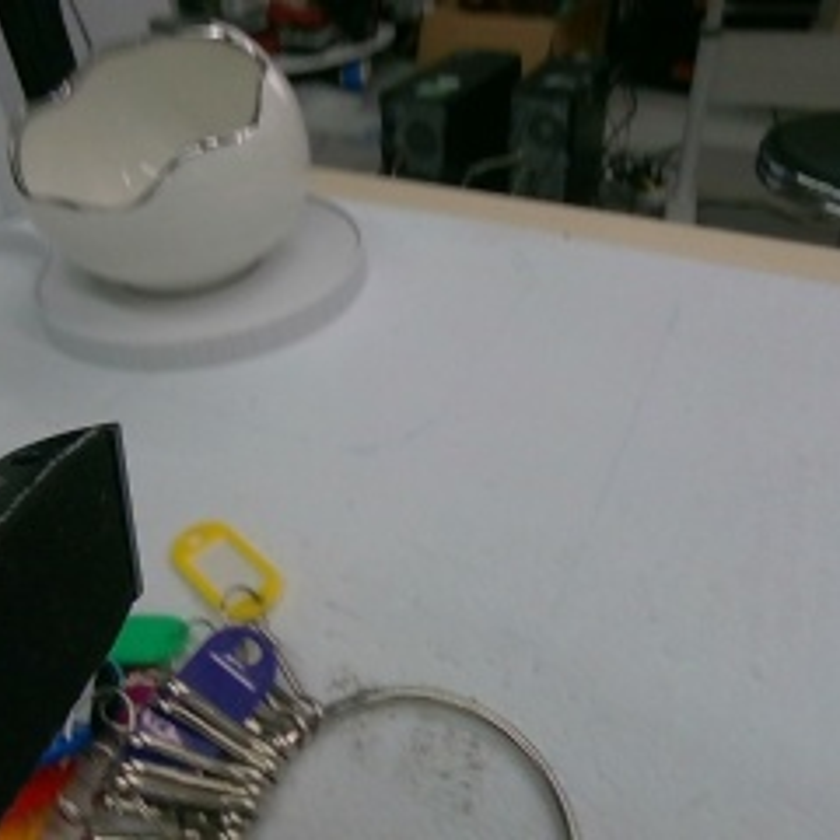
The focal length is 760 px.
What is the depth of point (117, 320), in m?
0.346
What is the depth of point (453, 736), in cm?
20.2
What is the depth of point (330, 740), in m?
0.203
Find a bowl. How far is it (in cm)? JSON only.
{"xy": [194, 117], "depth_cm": 38.5}
